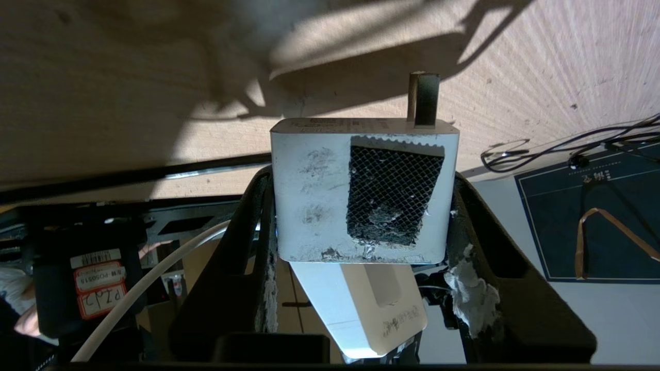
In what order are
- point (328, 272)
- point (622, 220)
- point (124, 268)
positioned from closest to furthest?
point (124, 268) → point (328, 272) → point (622, 220)

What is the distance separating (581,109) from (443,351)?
893 millimetres

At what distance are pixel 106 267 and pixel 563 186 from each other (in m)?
0.814

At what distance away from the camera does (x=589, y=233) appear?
68.2cm

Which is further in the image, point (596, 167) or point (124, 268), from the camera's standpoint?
point (596, 167)

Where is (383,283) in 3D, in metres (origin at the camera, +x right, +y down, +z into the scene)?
(0.080, 0.141, 0.510)

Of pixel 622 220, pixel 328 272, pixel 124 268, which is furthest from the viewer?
pixel 622 220

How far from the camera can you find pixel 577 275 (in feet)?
2.338

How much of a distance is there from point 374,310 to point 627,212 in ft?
1.759

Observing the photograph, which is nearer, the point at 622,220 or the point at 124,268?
the point at 124,268

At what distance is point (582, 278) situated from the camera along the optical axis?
704 mm

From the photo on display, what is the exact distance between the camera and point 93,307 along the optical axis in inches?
11.56

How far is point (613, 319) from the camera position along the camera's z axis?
702 mm

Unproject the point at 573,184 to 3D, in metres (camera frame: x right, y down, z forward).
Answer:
(0.505, -0.012, 0.693)

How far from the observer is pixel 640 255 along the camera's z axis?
0.619m

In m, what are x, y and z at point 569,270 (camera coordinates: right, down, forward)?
(0.519, 0.174, 0.724)

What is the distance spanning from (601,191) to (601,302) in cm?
25.0

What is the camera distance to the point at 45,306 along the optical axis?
0.919ft

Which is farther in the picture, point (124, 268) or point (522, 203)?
point (522, 203)

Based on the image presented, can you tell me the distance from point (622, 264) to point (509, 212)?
0.236m

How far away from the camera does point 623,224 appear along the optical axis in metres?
0.633

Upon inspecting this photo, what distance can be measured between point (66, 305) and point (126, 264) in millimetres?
55

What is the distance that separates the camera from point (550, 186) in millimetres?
731
